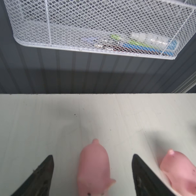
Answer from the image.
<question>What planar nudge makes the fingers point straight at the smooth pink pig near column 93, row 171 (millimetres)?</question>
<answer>right: 2 mm / down: 7 mm</answer>
